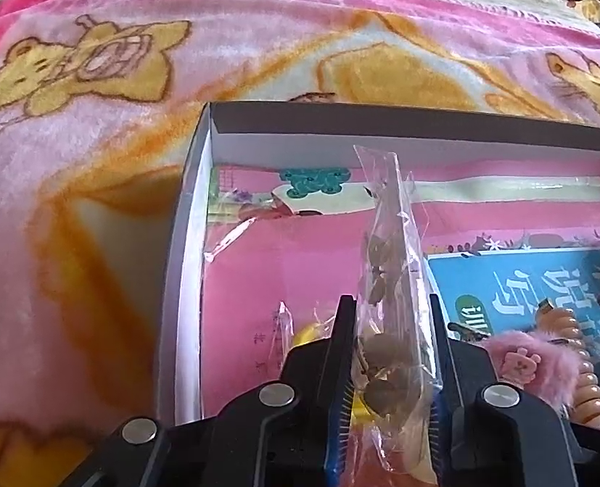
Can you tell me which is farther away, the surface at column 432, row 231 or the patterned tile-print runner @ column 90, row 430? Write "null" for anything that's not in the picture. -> null
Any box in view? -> yes
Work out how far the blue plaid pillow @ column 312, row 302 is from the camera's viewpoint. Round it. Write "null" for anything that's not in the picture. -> null
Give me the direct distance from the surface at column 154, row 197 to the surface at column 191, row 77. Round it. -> 6 inches
